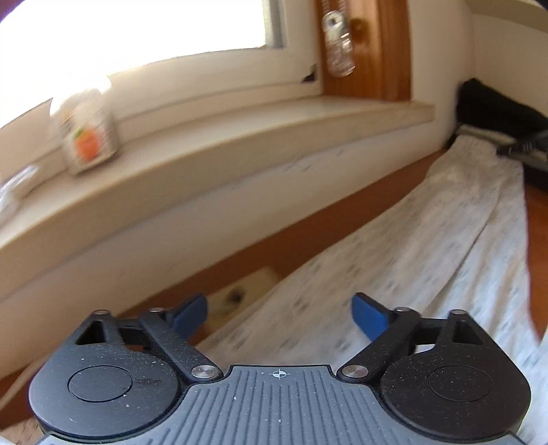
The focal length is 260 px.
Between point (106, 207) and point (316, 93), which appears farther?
point (316, 93)

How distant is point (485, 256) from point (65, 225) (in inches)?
12.07

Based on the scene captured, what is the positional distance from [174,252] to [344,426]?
0.178 m

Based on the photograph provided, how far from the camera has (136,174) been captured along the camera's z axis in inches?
4.58

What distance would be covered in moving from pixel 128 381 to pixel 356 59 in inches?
14.31

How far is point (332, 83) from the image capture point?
1.031 feet

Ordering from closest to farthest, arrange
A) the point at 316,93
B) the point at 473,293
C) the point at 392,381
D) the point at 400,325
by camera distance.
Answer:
the point at 392,381 < the point at 400,325 < the point at 473,293 < the point at 316,93

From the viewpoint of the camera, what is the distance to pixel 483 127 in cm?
44.2

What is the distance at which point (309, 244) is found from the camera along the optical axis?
0.775 feet

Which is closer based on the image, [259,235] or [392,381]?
[392,381]

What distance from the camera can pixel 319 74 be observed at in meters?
0.317

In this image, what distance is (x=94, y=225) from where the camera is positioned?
0.360 feet

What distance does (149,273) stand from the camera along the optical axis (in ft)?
0.597

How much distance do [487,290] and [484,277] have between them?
1.5cm

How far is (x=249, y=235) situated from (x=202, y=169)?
102mm

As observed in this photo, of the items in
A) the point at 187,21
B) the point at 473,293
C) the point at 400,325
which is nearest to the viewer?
the point at 400,325

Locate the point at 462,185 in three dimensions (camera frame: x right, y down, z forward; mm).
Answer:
(260, -66, 301)

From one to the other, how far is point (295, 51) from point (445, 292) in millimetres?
325

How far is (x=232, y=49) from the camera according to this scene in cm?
24.0

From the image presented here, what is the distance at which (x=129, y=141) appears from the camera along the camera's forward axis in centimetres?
19.9

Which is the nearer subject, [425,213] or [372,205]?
[425,213]

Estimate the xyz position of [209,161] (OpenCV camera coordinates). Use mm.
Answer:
(-41, -40, 140)

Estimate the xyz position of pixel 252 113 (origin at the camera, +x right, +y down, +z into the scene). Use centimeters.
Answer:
(-2.7, -11.2, 22.6)
